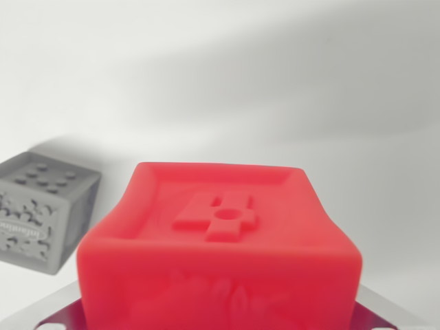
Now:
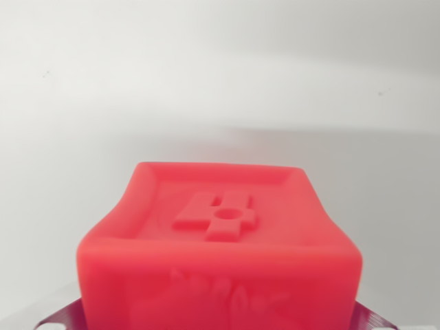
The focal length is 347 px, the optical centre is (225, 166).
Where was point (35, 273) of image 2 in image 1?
[339, 183]
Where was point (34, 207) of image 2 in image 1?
[332, 135]
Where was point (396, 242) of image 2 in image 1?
out of view
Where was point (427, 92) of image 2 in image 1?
out of view
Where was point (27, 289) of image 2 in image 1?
[335, 198]
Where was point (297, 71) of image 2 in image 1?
out of view
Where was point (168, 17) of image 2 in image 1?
out of view
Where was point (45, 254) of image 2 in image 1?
[344, 166]
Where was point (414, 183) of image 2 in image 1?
out of view
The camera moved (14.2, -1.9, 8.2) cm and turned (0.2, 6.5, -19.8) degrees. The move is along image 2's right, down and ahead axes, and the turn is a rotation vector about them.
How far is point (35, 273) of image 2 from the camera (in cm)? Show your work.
Match in image 1: (339, 183)
Lens distortion: small
With the camera's turn undone = (339, 183) rotated by (-0.2, -6.5, 19.8) degrees = (285, 214)
Disparity in x = 285 - 35 = 250 px
Pixels from centre = 285 - 225 = 60 px
Depth = (focal length * move right - pixels from centre * move ahead) / disparity = (347 * 14.2 - 60 * 8.2) / 250 = (4927.4 - 492) / 250 = 4435.4 / 250 = 17.7 cm
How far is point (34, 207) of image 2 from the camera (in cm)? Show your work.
Match in image 1: (332, 135)
Lens distortion: small
With the camera's turn undone = (332, 135) rotated by (-0.2, -6.5, 19.8) degrees = (295, 167)
Disparity in x = 295 - 34 = 261 px
Pixels from centre = 295 - 225 = 70 px
Depth = (focal length * move right - pixels from centre * move ahead) / disparity = (347 * 14.2 - 70 * 8.2) / 261 = (4927.4 - 574) / 261 = 4353.4 / 261 = 16.7 cm
